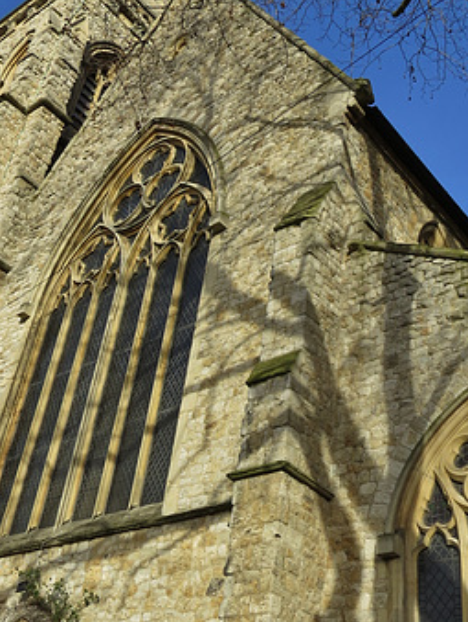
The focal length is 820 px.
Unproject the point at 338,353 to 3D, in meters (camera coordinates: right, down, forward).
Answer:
(1.06, 0.42, 8.29)

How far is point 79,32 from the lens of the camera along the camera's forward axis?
20.2 metres

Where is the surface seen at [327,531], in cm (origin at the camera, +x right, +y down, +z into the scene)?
(83, 195, 738)

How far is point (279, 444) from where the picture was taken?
7.14 m

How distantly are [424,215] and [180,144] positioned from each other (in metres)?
3.85

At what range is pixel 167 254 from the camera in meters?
11.4

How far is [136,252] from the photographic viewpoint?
12.0 meters

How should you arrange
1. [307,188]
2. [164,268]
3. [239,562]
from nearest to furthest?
[239,562] → [307,188] → [164,268]

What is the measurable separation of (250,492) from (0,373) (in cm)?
672

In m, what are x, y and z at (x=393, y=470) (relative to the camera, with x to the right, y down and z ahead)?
(1.41, 1.40, 7.30)

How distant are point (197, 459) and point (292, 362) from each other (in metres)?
1.56

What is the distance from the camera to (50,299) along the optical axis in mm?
13105

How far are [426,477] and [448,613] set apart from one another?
3.65 feet

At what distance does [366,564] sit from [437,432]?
129cm

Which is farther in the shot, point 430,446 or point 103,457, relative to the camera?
point 103,457

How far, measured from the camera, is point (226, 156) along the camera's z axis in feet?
36.5

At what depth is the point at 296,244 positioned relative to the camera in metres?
8.47

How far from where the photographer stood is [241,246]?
32.0 feet

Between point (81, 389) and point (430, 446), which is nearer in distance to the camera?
point (430, 446)

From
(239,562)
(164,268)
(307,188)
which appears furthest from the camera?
(164,268)

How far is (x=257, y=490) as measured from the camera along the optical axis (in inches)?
276

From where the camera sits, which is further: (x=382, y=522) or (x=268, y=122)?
(x=268, y=122)

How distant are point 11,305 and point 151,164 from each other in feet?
10.8
